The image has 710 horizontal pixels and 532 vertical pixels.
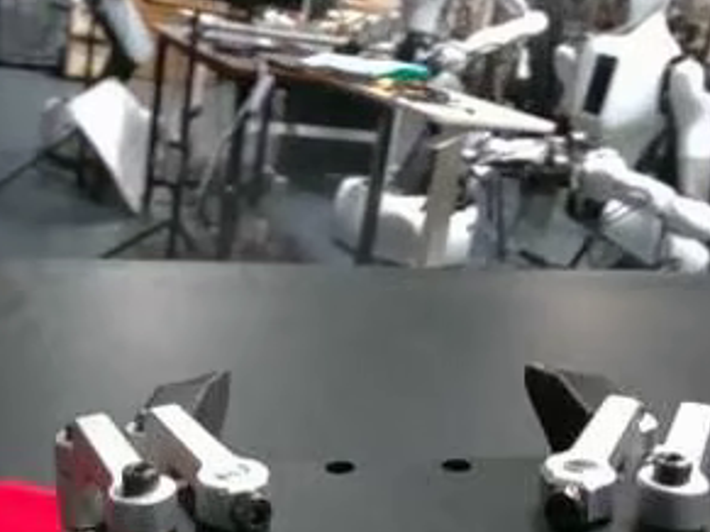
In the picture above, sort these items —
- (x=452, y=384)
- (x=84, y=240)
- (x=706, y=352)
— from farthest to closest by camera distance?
(x=84, y=240) > (x=706, y=352) > (x=452, y=384)

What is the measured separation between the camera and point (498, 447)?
48.5cm

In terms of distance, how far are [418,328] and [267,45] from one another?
233.5 cm

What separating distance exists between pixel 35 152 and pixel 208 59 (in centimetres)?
175.5

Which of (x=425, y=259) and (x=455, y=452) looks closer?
(x=455, y=452)

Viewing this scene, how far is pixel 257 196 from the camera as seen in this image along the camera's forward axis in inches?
144.42

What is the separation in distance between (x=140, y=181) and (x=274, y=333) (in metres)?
2.88

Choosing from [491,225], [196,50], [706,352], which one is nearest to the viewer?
[706,352]

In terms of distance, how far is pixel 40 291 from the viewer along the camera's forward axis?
56.3 cm

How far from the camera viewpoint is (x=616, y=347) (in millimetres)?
655

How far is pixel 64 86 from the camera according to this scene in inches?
211.23

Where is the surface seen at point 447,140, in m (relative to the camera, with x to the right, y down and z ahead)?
(0.215, -0.295, 1.858)

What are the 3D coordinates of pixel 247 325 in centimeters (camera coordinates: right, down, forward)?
(-7.6, 4.1, 57.3)

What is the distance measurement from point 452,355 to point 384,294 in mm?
107

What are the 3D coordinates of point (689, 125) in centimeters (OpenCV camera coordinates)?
(77.1, -32.4, 182.7)

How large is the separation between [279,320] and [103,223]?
8.634ft

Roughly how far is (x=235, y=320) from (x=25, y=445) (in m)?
0.20

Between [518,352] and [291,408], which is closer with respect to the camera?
[291,408]

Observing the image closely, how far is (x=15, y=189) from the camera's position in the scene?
3245 mm

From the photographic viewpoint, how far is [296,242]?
321.5 centimetres

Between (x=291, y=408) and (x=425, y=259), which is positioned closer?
(x=291, y=408)

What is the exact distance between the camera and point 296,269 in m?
0.69

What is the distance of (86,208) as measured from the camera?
316.8cm
